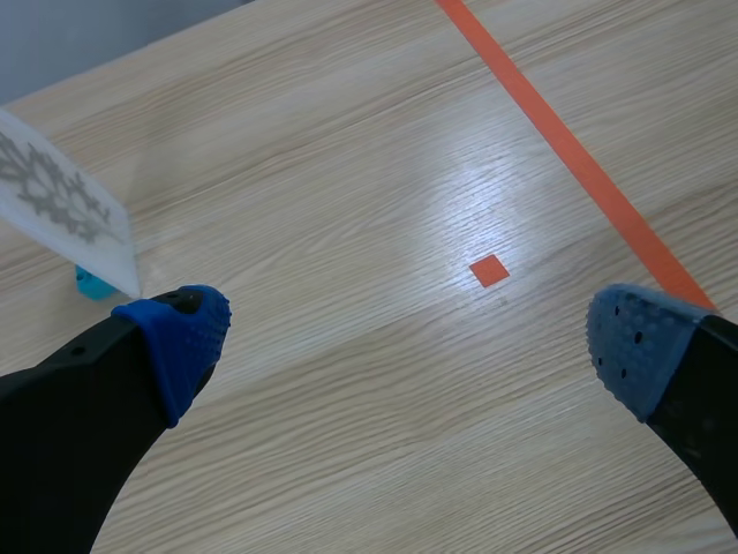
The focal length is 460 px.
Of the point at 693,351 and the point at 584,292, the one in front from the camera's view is the point at 693,351.
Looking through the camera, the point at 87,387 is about seven centimetres away.
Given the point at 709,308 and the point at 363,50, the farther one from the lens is the point at 363,50.
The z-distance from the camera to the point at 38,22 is sixty-two centimetres.
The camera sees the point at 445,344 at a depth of thirty centimetres.
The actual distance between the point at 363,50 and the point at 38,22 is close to fifty-three centimetres.
